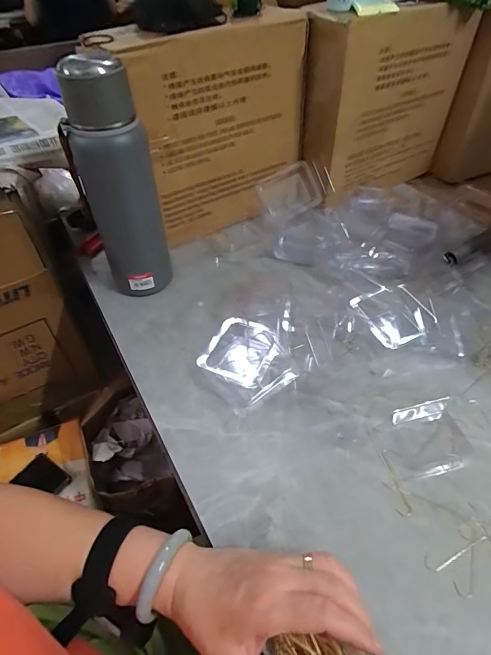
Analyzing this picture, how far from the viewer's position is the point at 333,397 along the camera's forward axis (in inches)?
17.34

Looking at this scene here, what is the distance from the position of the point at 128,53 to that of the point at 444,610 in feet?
2.007

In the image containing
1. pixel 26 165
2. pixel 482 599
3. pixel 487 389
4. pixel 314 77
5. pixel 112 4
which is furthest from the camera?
pixel 112 4

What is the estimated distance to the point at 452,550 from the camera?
0.333 m

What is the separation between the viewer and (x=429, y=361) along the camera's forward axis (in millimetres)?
473

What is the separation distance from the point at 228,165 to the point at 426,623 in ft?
1.930

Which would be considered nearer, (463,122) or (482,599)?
(482,599)

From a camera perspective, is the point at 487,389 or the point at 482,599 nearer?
the point at 482,599

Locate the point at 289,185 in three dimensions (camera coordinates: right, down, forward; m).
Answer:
(0.076, -0.243, 0.685)

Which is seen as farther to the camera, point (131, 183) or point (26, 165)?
point (26, 165)

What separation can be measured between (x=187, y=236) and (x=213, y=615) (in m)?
0.515

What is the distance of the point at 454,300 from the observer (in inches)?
20.70

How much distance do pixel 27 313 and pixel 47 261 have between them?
100 millimetres

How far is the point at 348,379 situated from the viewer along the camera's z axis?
458mm

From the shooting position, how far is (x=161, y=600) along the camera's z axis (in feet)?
0.958

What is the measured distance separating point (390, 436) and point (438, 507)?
0.075 meters

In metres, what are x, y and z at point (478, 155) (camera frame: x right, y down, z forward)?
(0.457, -0.337, 0.782)

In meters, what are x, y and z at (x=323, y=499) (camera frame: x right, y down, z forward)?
(0.071, 0.157, 0.364)

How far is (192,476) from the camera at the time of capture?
382 mm

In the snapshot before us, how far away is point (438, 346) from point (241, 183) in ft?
1.266

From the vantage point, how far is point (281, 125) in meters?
0.616

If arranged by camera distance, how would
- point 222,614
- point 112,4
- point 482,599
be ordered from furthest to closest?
point 112,4, point 482,599, point 222,614

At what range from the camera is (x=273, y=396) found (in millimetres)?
440
